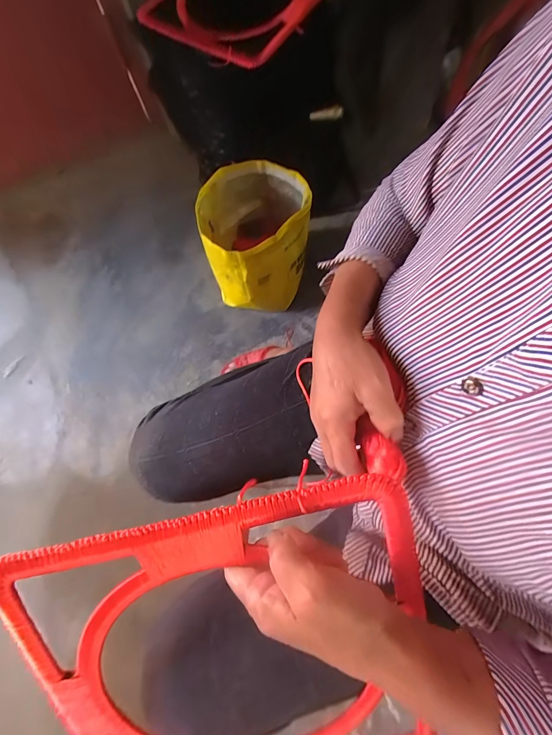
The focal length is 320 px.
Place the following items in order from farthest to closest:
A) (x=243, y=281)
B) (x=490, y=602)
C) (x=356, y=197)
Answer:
(x=356, y=197)
(x=243, y=281)
(x=490, y=602)

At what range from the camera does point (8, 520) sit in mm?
719

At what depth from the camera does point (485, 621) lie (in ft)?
0.95

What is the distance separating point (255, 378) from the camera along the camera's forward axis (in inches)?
16.52

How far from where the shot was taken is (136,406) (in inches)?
31.87

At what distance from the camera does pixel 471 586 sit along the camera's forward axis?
29.2cm

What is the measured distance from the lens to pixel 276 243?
642 mm

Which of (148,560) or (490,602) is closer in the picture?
(148,560)

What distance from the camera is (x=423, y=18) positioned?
0.75 metres

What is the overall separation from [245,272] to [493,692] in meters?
0.65

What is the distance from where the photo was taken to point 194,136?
0.69m

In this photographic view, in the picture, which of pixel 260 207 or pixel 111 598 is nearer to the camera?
pixel 111 598

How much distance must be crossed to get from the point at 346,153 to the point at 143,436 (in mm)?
897

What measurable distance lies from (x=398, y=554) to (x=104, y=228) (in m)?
1.06

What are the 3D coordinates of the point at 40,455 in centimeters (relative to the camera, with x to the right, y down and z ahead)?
(-59.8, 22.4, 81.0)

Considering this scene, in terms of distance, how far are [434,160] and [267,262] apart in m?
0.41

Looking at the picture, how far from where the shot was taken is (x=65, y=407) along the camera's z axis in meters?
0.81

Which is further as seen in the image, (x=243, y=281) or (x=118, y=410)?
(x=118, y=410)

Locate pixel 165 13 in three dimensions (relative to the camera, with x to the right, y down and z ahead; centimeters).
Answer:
(-23.4, -74.9, 67.5)

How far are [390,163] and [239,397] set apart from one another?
0.98 m

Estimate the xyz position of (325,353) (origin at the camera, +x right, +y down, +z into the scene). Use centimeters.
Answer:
(4.5, -1.2, 29.3)

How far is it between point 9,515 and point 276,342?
2.409 feet

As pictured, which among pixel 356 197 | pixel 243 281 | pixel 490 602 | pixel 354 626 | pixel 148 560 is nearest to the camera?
pixel 354 626
